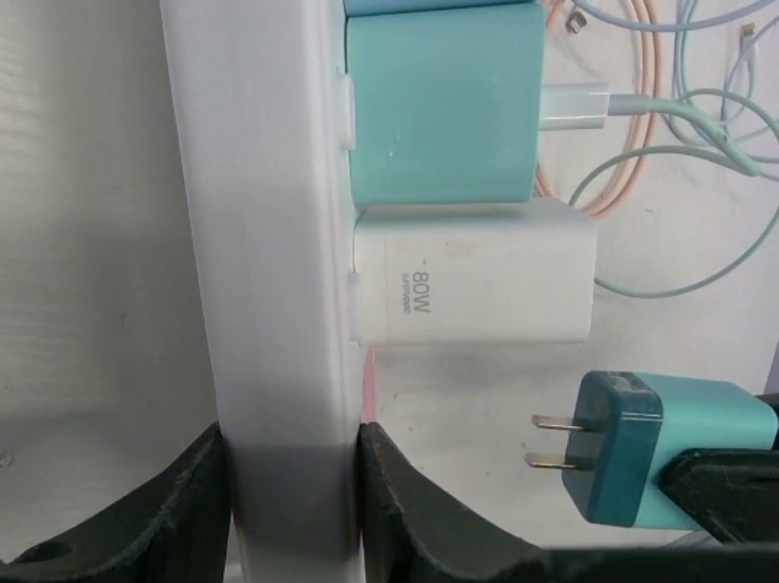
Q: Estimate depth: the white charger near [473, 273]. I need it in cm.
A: 13.0 cm
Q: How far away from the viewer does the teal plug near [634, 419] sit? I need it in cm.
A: 15.3 cm
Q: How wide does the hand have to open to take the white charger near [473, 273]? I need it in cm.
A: 3.3 cm
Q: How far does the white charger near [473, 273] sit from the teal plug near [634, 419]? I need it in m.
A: 0.067 m
